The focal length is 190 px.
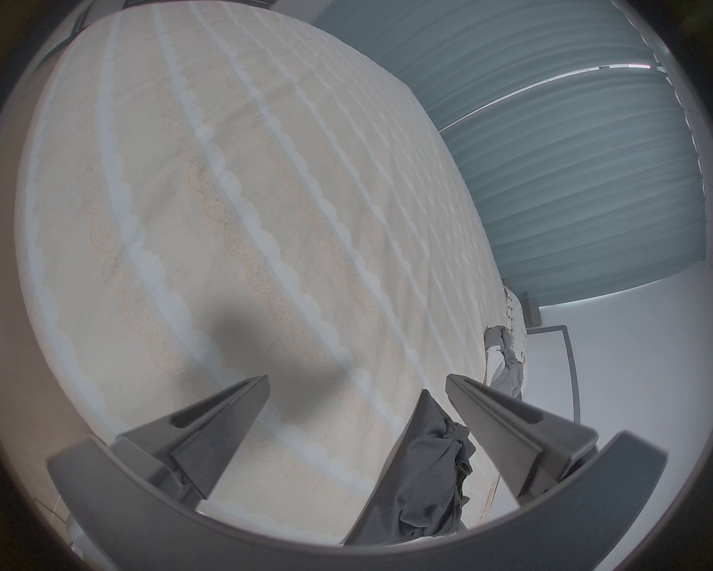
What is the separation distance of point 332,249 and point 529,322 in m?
1.861

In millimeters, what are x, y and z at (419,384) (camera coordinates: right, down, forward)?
(85, 132, 234)

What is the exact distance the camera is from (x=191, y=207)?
98 millimetres

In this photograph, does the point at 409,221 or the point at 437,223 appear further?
the point at 437,223

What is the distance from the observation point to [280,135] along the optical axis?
6.13 inches

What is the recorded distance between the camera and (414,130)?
0.498 metres

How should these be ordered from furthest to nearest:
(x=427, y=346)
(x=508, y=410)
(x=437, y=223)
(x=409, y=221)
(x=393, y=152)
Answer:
(x=437, y=223) > (x=393, y=152) > (x=409, y=221) > (x=427, y=346) > (x=508, y=410)

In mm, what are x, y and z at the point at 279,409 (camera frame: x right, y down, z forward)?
(-53, 85, 114)

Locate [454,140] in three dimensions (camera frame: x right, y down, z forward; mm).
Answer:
(713, -1049, 1088)

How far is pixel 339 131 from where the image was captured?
0.222m

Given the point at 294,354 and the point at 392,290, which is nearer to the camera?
the point at 294,354

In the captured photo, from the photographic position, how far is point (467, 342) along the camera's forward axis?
387 mm

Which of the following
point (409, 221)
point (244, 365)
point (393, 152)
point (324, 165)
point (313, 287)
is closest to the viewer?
point (244, 365)

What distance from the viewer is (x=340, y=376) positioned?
0.156 meters

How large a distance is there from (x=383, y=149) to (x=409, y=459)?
0.454m

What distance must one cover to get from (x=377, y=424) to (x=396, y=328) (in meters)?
0.108

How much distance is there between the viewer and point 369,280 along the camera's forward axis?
8.00 inches

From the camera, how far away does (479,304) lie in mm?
524

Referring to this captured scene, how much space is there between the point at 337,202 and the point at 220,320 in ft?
0.509

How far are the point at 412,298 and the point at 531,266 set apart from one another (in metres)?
1.731

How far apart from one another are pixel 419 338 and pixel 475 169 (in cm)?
149.4

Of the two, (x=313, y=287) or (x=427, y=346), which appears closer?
(x=313, y=287)

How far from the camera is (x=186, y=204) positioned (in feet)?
0.315
